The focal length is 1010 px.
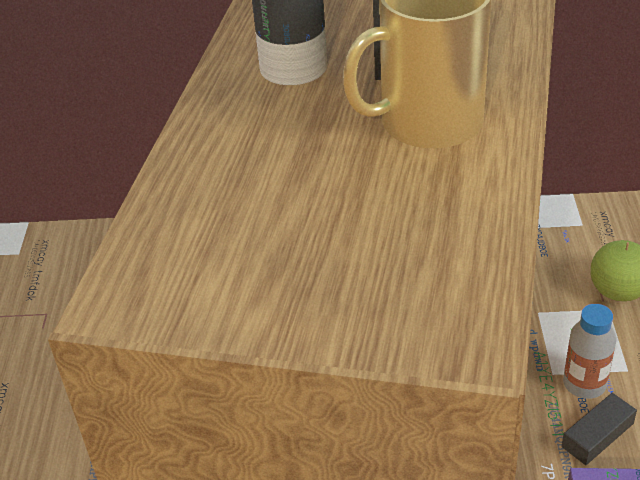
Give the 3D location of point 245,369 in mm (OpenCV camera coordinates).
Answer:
(-47, 82, 639)

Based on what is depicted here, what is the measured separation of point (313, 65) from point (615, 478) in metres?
0.441

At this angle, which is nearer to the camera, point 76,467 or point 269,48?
point 269,48

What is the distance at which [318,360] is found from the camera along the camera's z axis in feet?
2.081

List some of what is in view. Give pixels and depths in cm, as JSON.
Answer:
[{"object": "block", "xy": [598, 428], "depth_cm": 97.0}, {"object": "bottle", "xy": [590, 352], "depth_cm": 98.2}]

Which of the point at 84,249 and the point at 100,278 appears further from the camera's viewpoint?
the point at 84,249

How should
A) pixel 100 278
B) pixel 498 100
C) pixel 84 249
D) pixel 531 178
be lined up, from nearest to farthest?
pixel 100 278 → pixel 531 178 → pixel 498 100 → pixel 84 249

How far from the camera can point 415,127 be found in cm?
78.1

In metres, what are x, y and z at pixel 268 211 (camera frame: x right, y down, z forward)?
(-0.038, -0.021, 0.745)

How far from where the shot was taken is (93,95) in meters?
2.793

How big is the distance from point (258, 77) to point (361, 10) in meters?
0.142

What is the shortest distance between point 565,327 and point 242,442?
0.522m

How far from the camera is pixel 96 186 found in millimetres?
2489

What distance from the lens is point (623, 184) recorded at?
2378mm

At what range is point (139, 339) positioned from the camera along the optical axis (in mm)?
657

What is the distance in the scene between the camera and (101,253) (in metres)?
0.721

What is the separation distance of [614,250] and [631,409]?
19.2cm

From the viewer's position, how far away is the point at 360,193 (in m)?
0.754
